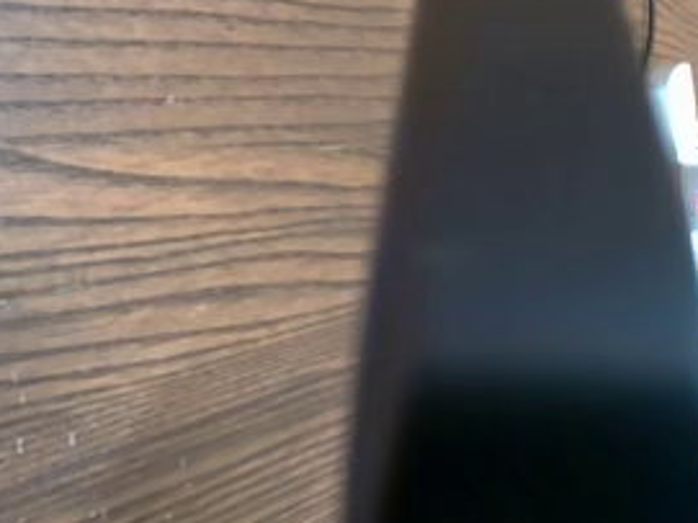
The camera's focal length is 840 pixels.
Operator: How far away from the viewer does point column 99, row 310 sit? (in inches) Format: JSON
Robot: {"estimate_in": 8.1}
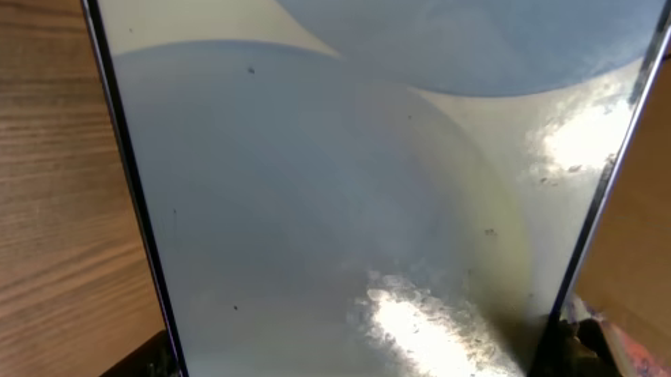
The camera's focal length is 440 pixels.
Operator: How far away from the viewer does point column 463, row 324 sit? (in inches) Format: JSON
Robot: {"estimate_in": 3.2}
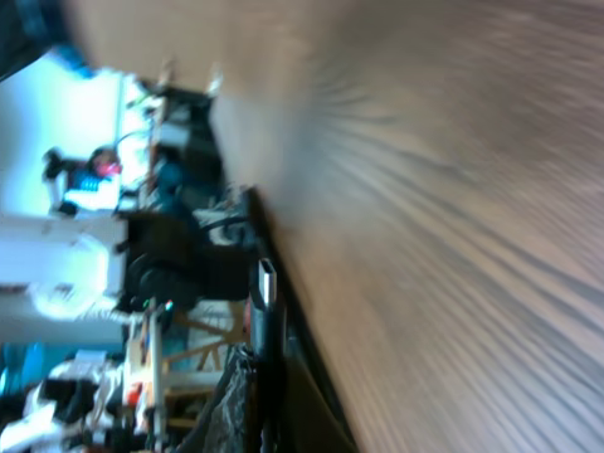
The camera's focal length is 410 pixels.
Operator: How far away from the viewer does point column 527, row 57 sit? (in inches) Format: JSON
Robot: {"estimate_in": 8.2}
